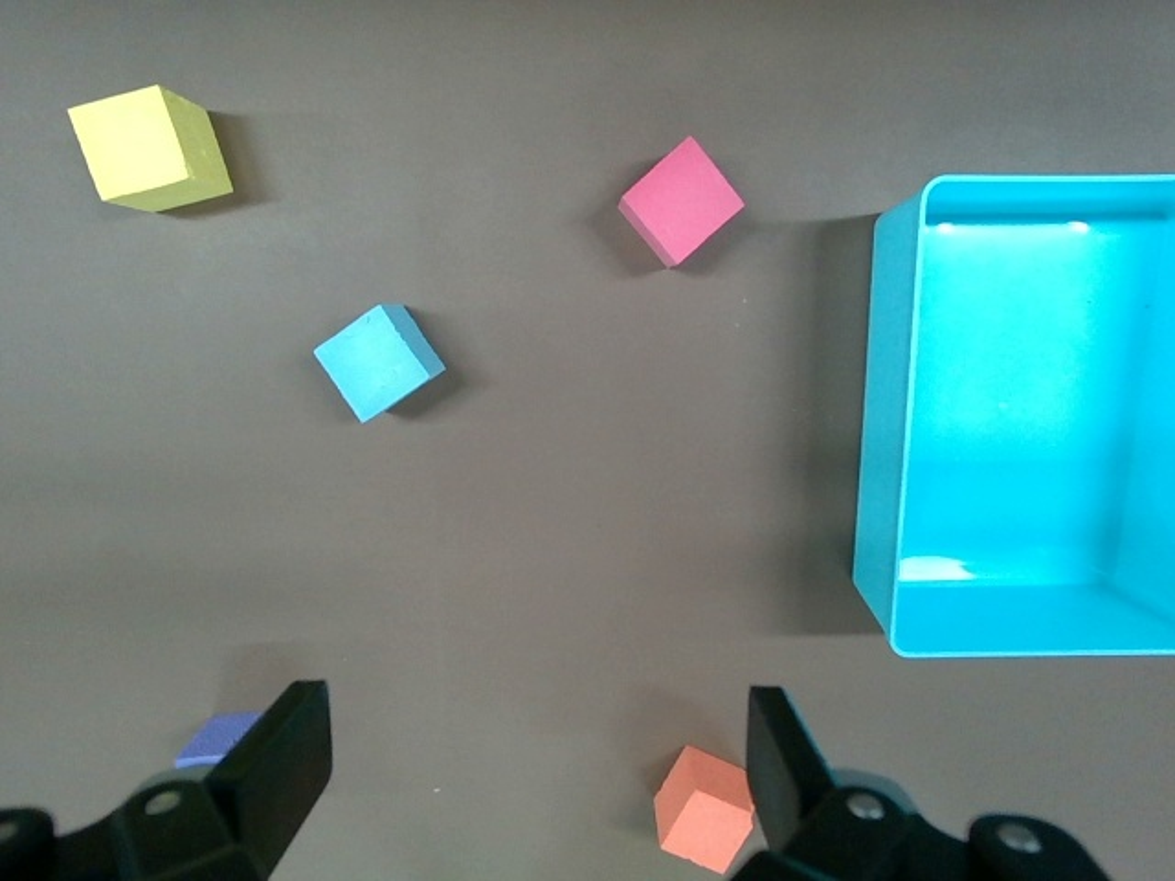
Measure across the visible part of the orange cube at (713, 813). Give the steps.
Real span ≈ 8.2 cm
Edges: (660, 790), (749, 829)
Span in the image = √((749 - 660)² + (829 - 790)²) = 97 px
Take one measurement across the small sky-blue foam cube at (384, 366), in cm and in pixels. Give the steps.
Real span ≈ 6.1 cm
Edges: (353, 321), (404, 395)
Span in the image = √((404 - 353)² + (395 - 321)²) = 90 px
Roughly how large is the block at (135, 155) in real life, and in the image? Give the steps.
Real span ≈ 8.2 cm
Edges: (91, 170), (211, 130)
Span in the image = √((211 - 91)² + (170 - 130)²) = 126 px
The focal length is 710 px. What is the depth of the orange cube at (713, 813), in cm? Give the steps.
Depth = focal length · real span / span in the image = 710 · 8.2 / 97 = 60.0 cm
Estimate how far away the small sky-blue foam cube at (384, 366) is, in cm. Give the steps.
Depth = focal length · real span / span in the image = 710 · 6.1 / 90 = 48.1 cm
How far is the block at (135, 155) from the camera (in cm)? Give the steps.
Depth = focal length · real span / span in the image = 710 · 8.2 / 126 = 46.2 cm
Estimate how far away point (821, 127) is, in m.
0.522
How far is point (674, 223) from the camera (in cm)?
47.8
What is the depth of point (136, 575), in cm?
58.7
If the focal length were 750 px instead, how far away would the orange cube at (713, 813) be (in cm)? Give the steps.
Depth = focal length · real span / span in the image = 750 · 8.2 / 97 = 63.4 cm
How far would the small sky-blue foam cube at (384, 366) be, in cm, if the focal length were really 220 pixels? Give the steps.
Depth = focal length · real span / span in the image = 220 · 6.1 / 90 = 14.9 cm
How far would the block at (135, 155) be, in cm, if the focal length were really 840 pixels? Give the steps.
Depth = focal length · real span / span in the image = 840 · 8.2 / 126 = 54.7 cm
